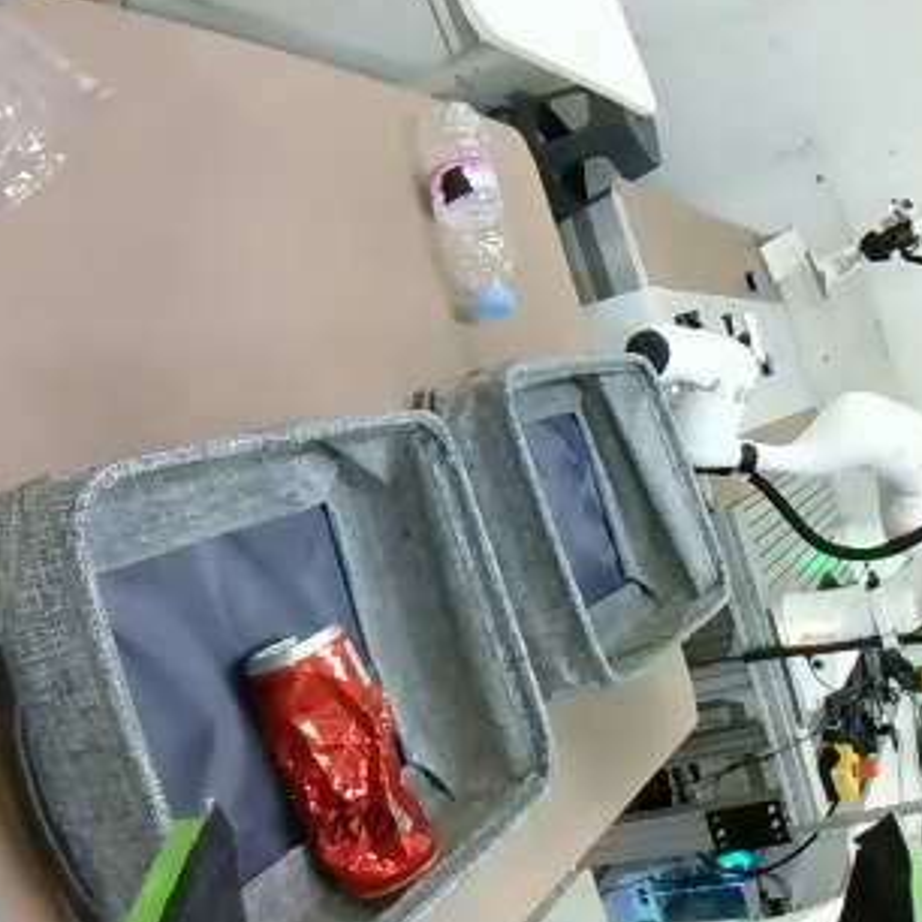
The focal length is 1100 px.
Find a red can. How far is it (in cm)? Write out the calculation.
Pixel: (329, 724)
Edge pixels: (289, 639), (401, 886)
Size in the image = sqrt((401 - 289)^2 + (886 - 639)^2) = 271 px
Real size: about 13.1 cm
Depth = focal length * real size / size in the image = 1100 * 13.1 / 271 = 53.2 cm
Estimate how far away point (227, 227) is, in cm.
58.6
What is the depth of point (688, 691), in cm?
103.5
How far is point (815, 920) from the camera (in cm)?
84.8
